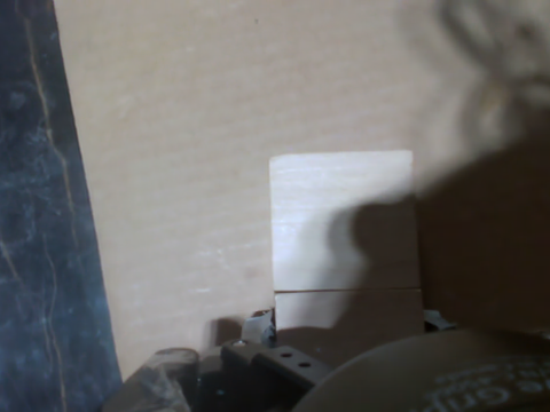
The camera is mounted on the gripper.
### Can you estimate how far the tan cardboard located at 185,136 is from pixel 233,63?
Roughly 0.040 metres

### whats closer to the camera pixel 224,195 or pixel 406,253
Pixel 406,253

### From where this photo was taken, how far away is the tan cardboard located at 185,136?
Roughly 0.236 metres

### For this image, determine the depth of pixel 103,393.
Roughly 0.230 metres

### Estimate the distance between the camera and pixel 541,214.
Roughly 0.228 metres

### Estimate the real-world distance between pixel 406,253 and pixel 103,393.
Roughly 0.150 metres

### What's the camera's distance to pixel 31,195?
Roughly 0.240 metres

### Could you estimate how far pixel 233,63 is from the camera?
Roughly 0.239 metres

